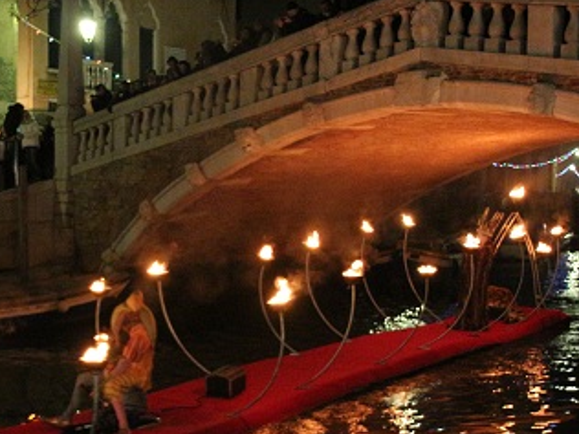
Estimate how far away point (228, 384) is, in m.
9.438
